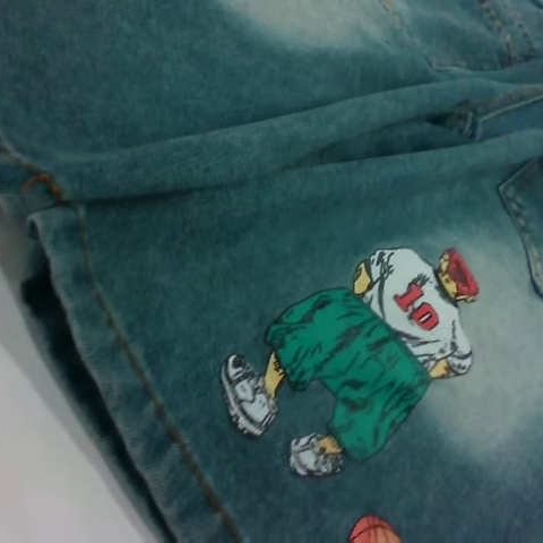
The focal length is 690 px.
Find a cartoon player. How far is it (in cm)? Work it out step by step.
Position in the image: (376, 339)
Edges: (311, 295), (408, 414)
Size in the image = √((408 - 311)² + (414 - 295)²) = 154 px
True size ≈ 5.6 cm
Depth = focal length × true size / size in the image = 690 × 5.6 / 154 = 25.1 cm
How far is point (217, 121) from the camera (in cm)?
25.2
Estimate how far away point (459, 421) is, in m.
0.27
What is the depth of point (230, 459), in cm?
19.9
